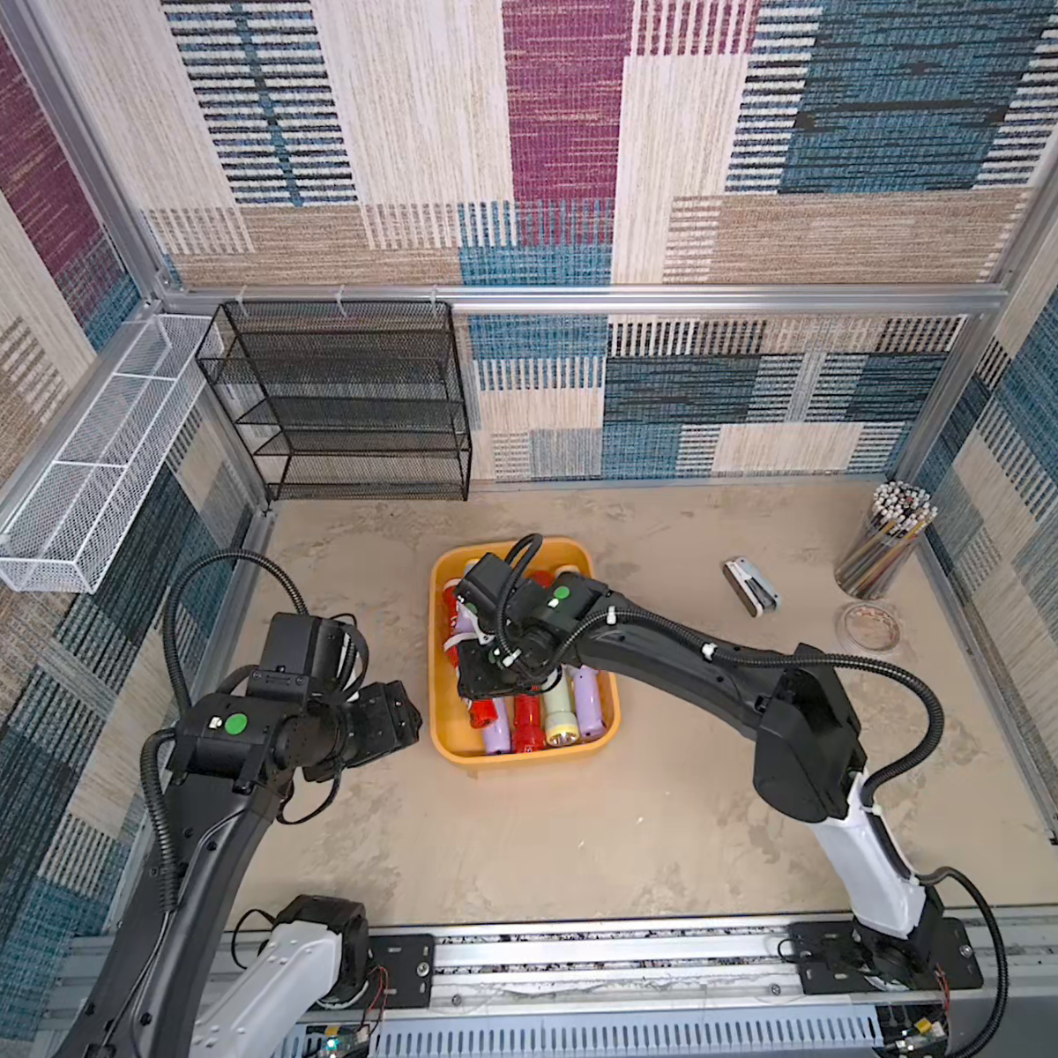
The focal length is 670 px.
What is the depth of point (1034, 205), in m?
0.867
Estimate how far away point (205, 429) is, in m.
1.097
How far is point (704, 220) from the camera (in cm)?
89.2
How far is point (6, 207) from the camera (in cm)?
70.1
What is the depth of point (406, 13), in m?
0.706
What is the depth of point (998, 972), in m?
0.719
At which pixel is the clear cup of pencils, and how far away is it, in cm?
(901, 511), 92.8 cm
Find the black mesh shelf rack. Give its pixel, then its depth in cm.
(338, 400), 111.3 cm
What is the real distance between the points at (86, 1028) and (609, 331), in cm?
95.7
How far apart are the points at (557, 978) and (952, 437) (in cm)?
100.2
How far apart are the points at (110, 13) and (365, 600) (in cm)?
76.3
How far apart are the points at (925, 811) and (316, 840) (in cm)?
77.5
